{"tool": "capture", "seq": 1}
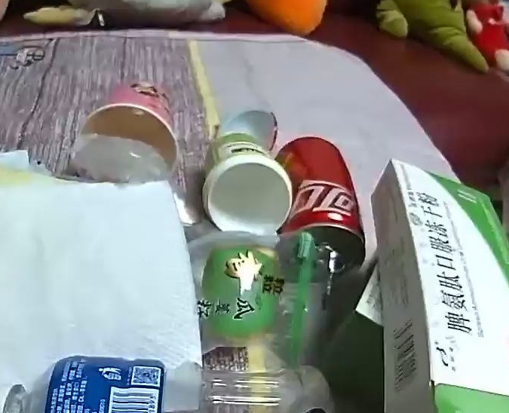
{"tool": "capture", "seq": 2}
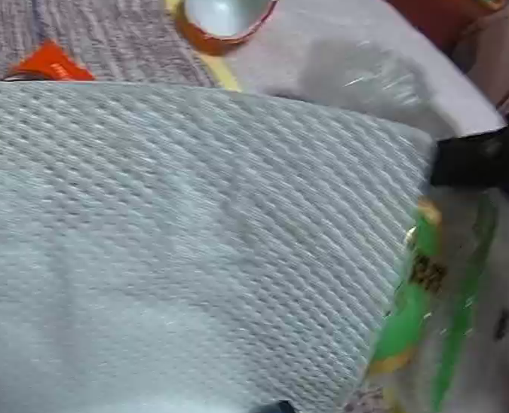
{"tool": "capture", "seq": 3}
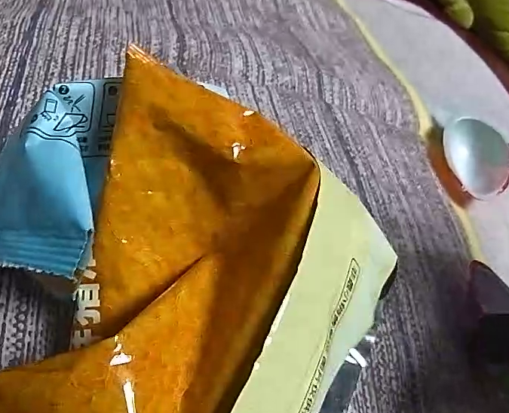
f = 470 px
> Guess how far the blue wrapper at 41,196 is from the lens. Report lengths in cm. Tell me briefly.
Roughly 9.9 cm from the viewpoint.
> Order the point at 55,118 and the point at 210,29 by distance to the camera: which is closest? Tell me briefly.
The point at 55,118, it seems.
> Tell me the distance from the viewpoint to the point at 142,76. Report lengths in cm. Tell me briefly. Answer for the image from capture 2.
Roughly 21.2 cm.
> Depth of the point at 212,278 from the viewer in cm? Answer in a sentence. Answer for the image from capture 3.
The depth is 9.6 cm.
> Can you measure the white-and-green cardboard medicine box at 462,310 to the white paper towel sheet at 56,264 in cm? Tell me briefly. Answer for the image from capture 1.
Approximately 19.4 cm.
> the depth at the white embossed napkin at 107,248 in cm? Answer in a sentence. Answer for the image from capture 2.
I'd estimate 8.3 cm.
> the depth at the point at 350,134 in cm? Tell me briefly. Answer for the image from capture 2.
8.7 cm from the camera.
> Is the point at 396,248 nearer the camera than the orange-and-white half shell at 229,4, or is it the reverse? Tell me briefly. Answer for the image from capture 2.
The point at 396,248, I think.
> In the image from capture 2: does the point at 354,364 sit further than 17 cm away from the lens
No.
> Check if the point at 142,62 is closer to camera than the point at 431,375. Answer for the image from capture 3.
Yes.
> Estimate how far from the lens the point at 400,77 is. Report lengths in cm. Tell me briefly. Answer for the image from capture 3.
About 33.9 cm.
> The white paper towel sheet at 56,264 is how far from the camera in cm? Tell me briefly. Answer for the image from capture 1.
Maybe 21.4 cm.
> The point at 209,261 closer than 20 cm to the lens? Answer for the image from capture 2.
Yes.
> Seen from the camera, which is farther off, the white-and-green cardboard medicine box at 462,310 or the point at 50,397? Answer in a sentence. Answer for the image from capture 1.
It's the white-and-green cardboard medicine box at 462,310.
